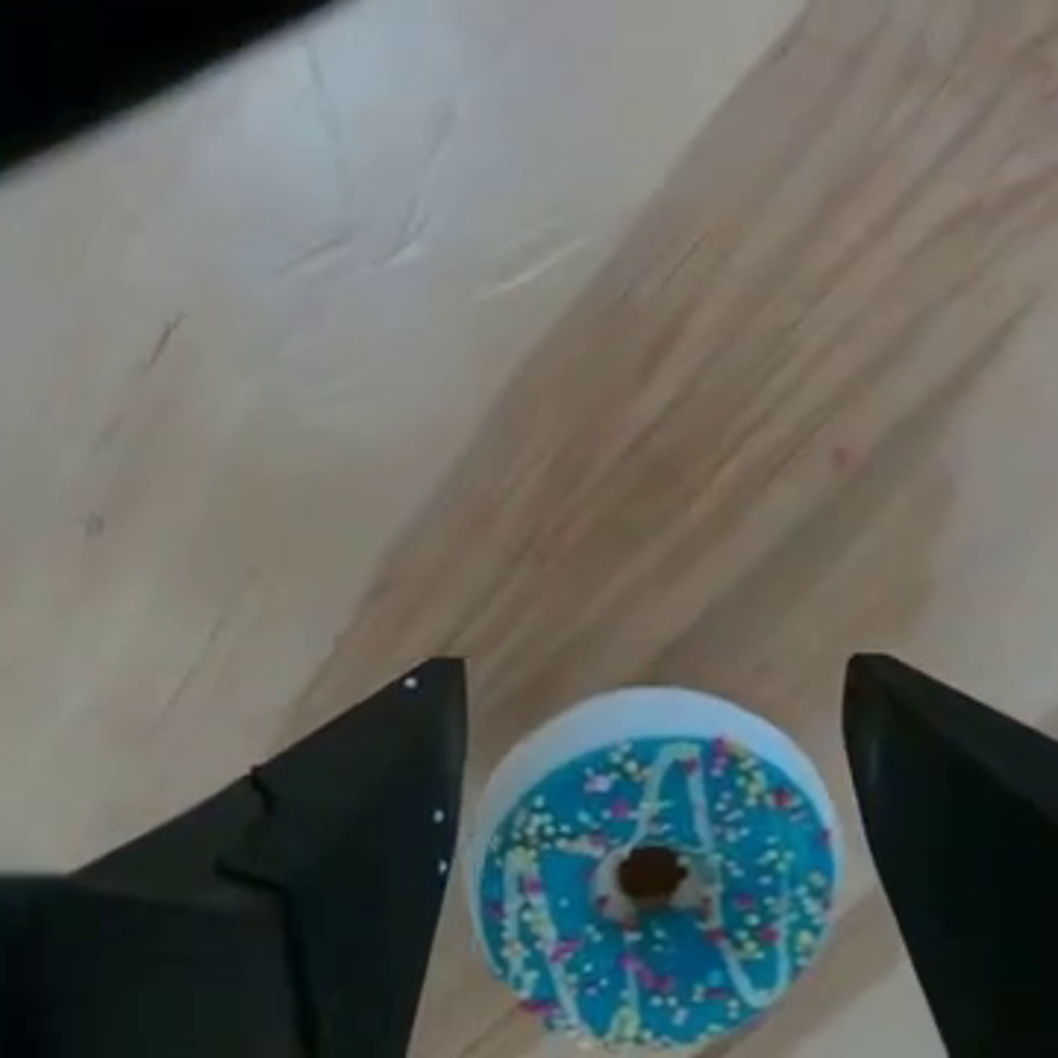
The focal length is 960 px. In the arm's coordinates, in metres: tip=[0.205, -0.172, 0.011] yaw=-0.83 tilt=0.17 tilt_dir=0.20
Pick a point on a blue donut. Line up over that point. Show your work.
Blue donut: pixel (653, 877)
Spot straight below the gripper: (638, 646)
Offset right in the image ≈ 0.000 m
Offset up in the image ≈ -0.025 m
Image right, in the arm's axes = (cos(yaw), sin(yaw)) = (cos(-0.83), sin(-0.83)) = (0.675, -0.738)
Image up, in the arm's axes = (-sin(yaw), cos(yaw)) = (0.738, 0.675)
Move = offset right · image right + offset up · image up = 0.000 · (0.675, -0.738) + (-0.025) · (0.738, 0.675) = (-0.018, -0.017) m
Target = tip + move = (0.205, -0.172) + (-0.018, -0.017) = (0.187, -0.189) m
Distance to move = √((-0.018)² + (-0.017)²) = 0.025 m
Lined up before the move (within 0.02 m)? 0.025 ≥ 0.02, so no
